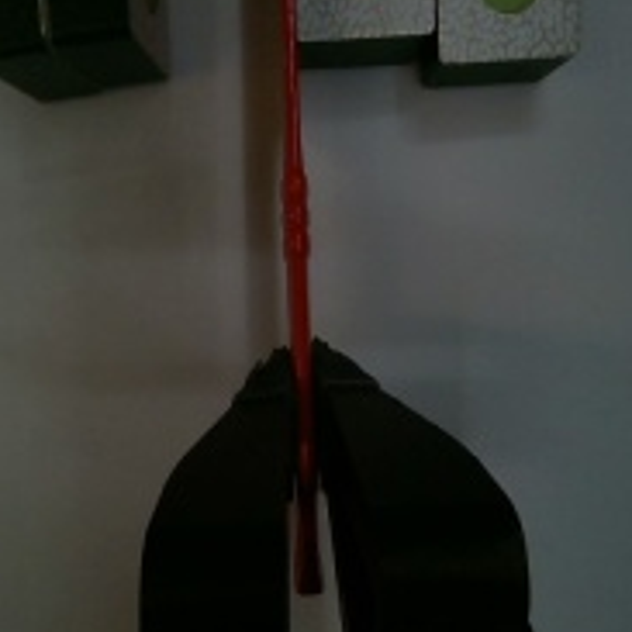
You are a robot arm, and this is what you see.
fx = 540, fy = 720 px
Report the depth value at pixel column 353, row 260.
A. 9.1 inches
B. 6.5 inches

B

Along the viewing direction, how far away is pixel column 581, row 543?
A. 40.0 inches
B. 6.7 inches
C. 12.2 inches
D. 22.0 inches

B

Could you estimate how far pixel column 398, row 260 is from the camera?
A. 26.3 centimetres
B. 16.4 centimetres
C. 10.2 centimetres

B

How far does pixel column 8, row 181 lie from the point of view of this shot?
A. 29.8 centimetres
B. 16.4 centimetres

B

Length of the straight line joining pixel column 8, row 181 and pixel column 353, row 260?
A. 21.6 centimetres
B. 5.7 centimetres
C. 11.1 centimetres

C

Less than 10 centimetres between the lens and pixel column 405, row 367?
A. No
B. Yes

A

